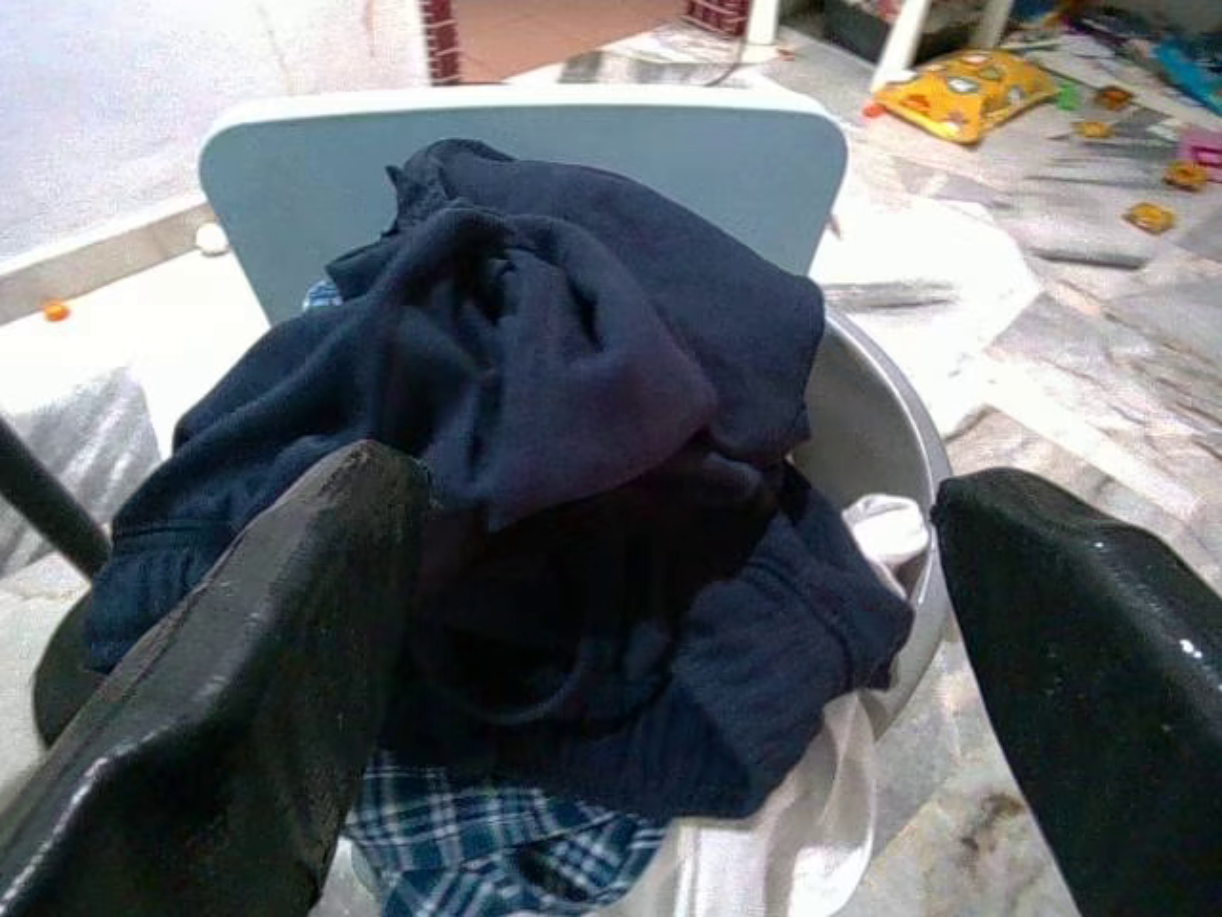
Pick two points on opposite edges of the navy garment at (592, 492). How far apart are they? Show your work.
Real span ≈ 22.2 cm
Opposite edges: (222, 380), (872, 578)
Apparent span = sqrt((872 - 222)^2 + (578 - 380)^2) = 679 px
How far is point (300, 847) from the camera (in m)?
0.07
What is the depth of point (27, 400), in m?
1.10
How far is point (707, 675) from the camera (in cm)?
20.9
